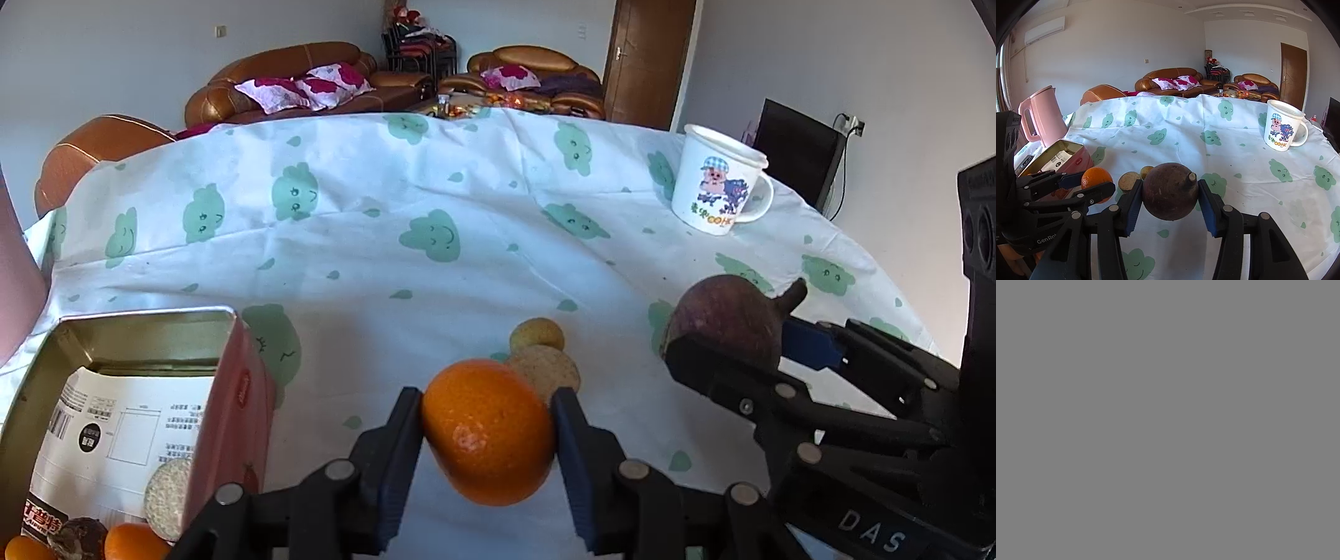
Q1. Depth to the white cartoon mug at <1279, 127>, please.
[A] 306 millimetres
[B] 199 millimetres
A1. B

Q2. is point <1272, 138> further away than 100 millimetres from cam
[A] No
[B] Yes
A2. B

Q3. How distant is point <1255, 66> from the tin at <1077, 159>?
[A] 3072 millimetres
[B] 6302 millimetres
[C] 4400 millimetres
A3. C

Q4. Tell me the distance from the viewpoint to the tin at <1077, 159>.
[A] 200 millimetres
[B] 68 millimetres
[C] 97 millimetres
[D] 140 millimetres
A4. A

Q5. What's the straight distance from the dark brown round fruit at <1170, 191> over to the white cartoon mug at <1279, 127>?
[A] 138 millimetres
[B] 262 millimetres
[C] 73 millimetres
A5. B

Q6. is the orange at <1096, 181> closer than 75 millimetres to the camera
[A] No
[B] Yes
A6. A

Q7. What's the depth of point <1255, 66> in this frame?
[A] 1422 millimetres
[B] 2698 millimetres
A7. B

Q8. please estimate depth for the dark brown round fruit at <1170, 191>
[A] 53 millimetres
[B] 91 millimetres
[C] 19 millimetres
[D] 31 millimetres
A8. B

